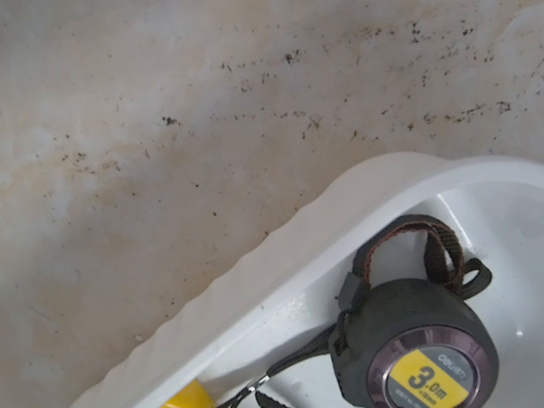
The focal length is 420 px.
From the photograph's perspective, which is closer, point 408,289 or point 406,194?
point 406,194

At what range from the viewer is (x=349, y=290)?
183 millimetres

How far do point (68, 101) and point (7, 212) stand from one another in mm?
49

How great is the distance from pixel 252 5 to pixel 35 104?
86 mm

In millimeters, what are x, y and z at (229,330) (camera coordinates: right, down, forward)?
(-13, 34, 120)

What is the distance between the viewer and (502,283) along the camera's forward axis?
0.21 metres

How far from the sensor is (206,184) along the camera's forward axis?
169 millimetres

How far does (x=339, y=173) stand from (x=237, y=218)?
45 millimetres

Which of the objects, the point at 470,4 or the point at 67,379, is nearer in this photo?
the point at 470,4

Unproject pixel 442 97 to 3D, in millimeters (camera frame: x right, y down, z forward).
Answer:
(66, -39, 174)

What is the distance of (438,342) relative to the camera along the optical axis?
0.16 meters

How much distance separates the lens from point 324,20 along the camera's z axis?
15.7 cm

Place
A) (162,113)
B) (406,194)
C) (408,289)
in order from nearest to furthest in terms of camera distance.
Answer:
1. (406,194)
2. (162,113)
3. (408,289)

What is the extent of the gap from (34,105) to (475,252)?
0.632 ft

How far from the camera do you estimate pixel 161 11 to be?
147 millimetres

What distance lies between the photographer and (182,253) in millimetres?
177

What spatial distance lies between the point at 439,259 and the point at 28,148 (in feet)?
0.56

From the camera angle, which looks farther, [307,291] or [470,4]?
[307,291]

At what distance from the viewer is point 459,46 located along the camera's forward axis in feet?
0.55

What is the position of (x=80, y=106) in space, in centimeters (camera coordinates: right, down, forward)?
(-7.2, -3.4, 15.2)

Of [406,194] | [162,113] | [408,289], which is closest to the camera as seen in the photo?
[406,194]

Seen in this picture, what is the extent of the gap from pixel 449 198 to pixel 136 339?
0.15 m

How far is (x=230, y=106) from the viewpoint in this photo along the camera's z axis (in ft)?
0.53
